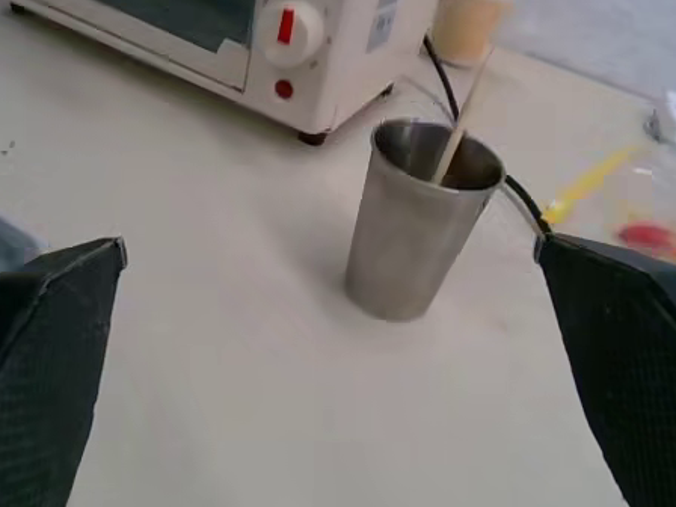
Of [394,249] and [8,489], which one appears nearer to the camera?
[8,489]

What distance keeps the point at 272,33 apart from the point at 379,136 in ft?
0.44

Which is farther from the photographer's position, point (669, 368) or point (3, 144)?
point (3, 144)

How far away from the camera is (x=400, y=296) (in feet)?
0.94

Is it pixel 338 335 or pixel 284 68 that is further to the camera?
pixel 284 68

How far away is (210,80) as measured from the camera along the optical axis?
40.0cm

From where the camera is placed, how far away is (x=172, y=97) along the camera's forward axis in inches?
16.85

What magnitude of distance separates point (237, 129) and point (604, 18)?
1.555 ft

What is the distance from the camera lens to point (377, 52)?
1.363 feet

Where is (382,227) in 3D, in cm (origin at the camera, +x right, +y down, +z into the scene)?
(1.9, -1.2, 26.6)

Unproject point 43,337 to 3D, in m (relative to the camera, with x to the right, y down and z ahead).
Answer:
(-0.035, 0.010, 0.070)

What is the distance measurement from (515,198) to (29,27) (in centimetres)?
40.7

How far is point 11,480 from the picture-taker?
0.06m

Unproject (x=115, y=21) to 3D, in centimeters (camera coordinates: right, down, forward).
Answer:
(-15.9, -16.6, 40.8)

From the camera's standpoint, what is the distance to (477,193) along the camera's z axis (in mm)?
247

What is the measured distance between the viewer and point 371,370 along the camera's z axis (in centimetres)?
26.9

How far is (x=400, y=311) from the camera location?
0.29 metres

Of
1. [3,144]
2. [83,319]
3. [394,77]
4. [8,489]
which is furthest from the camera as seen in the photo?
[394,77]

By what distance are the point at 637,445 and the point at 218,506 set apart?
0.16m

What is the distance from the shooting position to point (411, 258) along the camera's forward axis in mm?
270

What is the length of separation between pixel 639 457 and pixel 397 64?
16.89 inches

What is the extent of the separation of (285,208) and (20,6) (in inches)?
12.54

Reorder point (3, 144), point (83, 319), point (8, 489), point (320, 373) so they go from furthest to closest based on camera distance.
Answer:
point (3, 144), point (320, 373), point (83, 319), point (8, 489)
